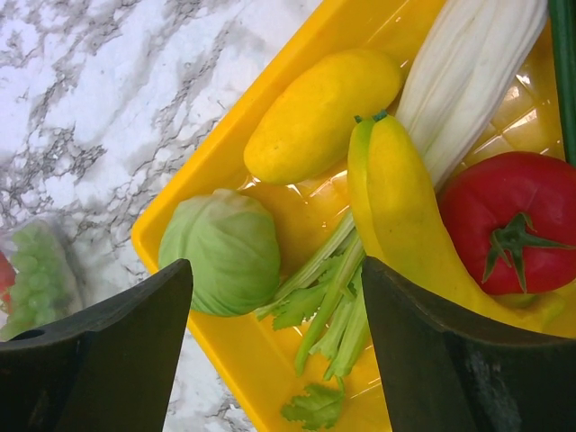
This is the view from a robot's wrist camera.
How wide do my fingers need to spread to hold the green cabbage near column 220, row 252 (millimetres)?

90

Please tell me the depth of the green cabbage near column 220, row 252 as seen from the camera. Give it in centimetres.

24.1

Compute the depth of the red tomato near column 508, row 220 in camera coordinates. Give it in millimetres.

179

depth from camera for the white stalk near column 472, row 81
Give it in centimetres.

19.3

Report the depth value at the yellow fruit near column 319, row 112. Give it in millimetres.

219

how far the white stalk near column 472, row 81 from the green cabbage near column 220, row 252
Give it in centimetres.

18.4

